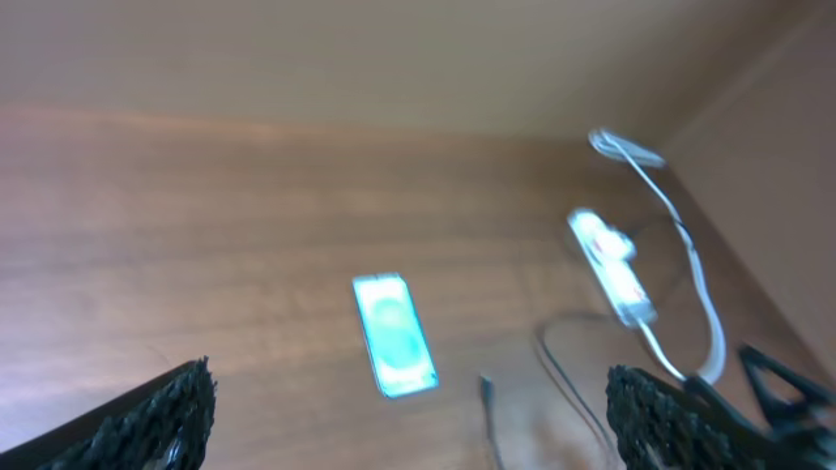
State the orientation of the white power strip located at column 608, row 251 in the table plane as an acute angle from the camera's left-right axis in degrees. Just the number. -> 71
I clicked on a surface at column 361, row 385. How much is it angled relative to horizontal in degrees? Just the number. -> 0
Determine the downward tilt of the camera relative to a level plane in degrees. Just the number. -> 49
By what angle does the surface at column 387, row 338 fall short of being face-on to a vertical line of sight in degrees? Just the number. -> 2
